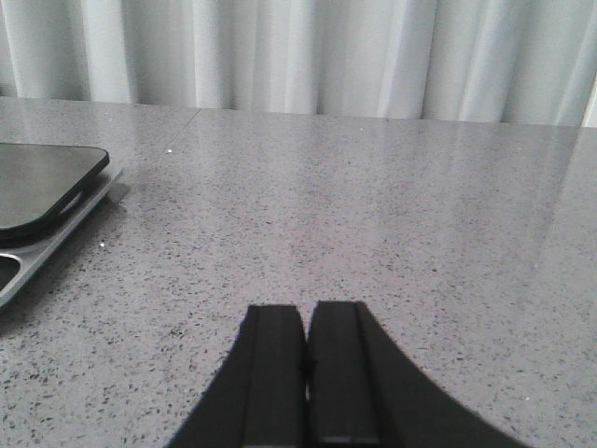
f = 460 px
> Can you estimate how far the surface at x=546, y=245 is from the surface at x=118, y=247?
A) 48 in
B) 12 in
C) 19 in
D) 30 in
B
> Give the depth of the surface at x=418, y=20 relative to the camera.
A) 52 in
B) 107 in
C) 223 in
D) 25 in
D
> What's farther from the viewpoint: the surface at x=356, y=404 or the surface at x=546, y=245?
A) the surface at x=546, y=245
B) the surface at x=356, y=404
A
